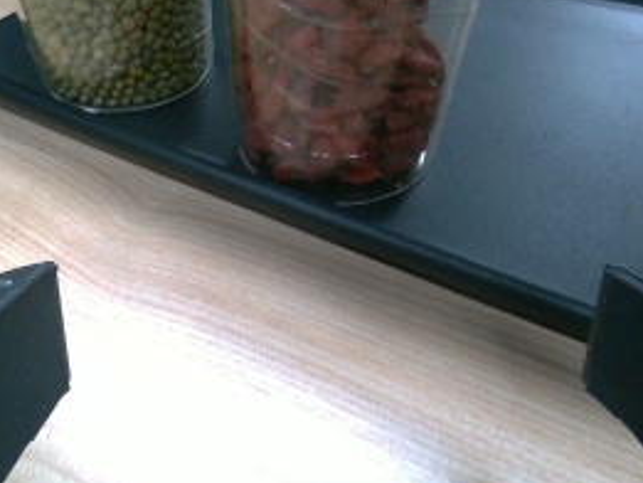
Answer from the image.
Q1. How far is the point at x=400, y=380 from where the picture was taken? A rough figure will do. Answer in a sentence.
A1. The picture puts the point at x=400, y=380 at a depth of 13 cm.

Q2. Where along the depth axis is the point at x=489, y=306, counting from the camera? A rough figure will do. Answer in a sentence.
A2. Along the camera's viewing axis, the point at x=489, y=306 is 15 cm out.

Q3. Compute the depth of the point at x=575, y=205 in camera coordinates. A rough figure will do. Answer in a sentence.
A3. The point at x=575, y=205 has a depth from the camera of 16 cm.

Q4. What's the z-distance of the point at x=617, y=388 from the camera? A rough figure will do. Answer in a sentence.
A4. Measured from the camera, the point at x=617, y=388 is 9 cm away.

Q5. How far back from the lens is the point at x=469, y=151? A rough figure will do. Answer in a sentence.
A5. The range from the camera to the point at x=469, y=151 is 18 cm.

Q6. I'd like the distance from the camera to the point at x=338, y=183. A rough figure will do. Answer in a sentence.
A6. The point at x=338, y=183 has a depth from the camera of 16 cm.

